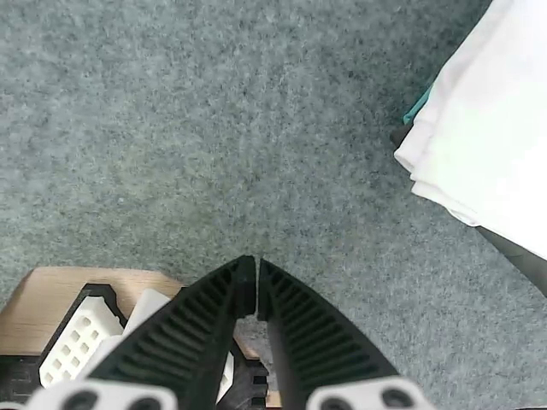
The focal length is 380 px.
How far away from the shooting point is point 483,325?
0.25 meters

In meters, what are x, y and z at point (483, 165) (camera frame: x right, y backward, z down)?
(0.085, -0.164, -0.017)

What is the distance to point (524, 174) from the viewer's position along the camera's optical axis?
0.17 m

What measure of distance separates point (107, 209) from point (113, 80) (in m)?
0.07

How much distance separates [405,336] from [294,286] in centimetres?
15.6

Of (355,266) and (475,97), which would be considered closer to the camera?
(475,97)

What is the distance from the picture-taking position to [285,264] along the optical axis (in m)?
0.22

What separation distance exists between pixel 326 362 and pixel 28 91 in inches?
7.61

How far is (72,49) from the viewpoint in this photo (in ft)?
0.61

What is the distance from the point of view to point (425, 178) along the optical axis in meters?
0.16

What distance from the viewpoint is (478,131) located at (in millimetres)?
160

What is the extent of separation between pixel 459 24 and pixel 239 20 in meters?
0.11

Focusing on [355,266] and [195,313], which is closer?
[195,313]

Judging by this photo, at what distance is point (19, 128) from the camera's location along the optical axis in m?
0.20

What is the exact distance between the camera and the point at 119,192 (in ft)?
0.68

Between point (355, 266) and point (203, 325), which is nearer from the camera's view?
point (203, 325)

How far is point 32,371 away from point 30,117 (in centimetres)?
15.6

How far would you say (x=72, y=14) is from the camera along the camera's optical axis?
18.3 centimetres

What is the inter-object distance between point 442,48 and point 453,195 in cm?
8.7

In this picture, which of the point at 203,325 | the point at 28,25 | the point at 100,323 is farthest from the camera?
the point at 100,323

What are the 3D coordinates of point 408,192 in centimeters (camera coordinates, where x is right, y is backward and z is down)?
(7.3, -22.3, -0.7)

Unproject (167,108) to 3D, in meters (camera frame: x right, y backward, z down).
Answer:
(-0.059, -0.198, -0.050)

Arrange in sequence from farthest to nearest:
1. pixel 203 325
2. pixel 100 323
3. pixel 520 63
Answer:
1. pixel 100 323
2. pixel 520 63
3. pixel 203 325
